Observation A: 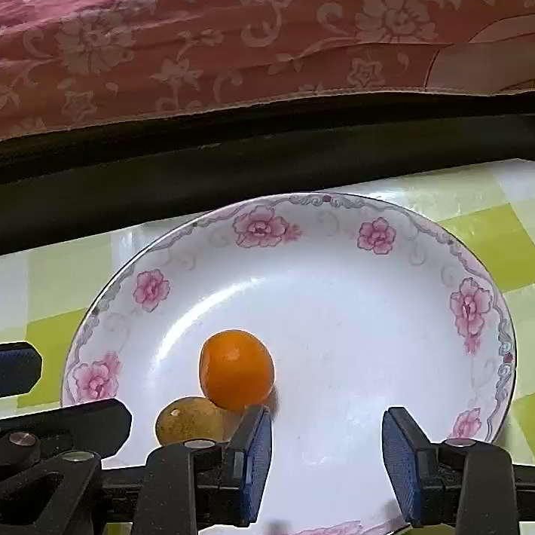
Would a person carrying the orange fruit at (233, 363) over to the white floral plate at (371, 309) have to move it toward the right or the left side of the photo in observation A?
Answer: right
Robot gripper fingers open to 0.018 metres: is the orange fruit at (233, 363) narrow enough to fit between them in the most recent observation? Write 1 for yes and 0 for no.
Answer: 0
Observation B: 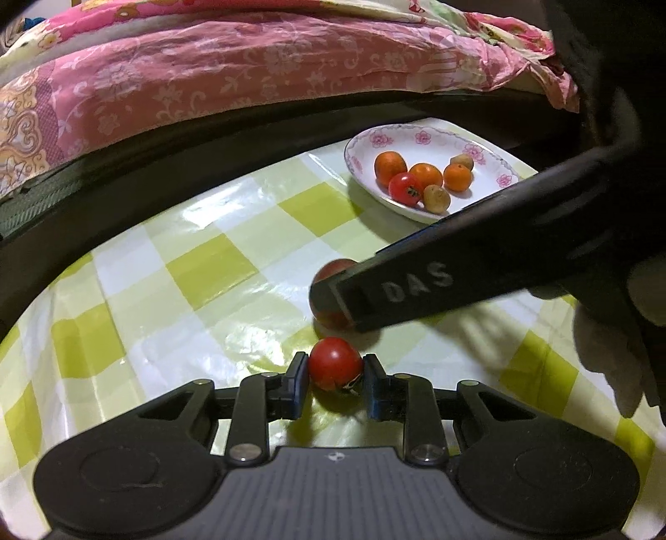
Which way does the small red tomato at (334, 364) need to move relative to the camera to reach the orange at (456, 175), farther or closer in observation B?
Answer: farther
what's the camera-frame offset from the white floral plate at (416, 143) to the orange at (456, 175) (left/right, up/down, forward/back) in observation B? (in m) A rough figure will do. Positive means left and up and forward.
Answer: [-0.02, -0.06, -0.05]
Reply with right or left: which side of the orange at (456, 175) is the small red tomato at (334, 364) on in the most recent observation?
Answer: left
